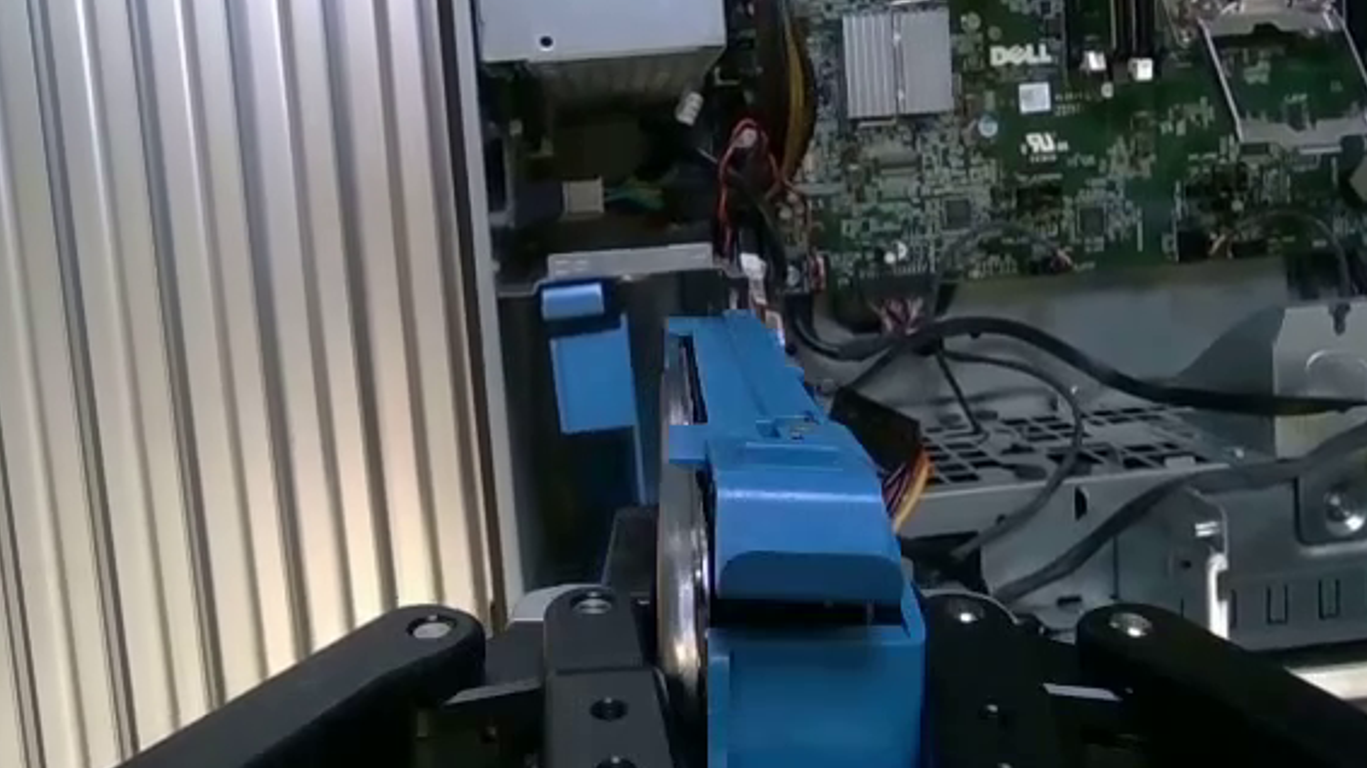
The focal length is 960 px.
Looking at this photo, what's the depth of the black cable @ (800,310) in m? 0.398
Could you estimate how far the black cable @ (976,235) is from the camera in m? 0.399
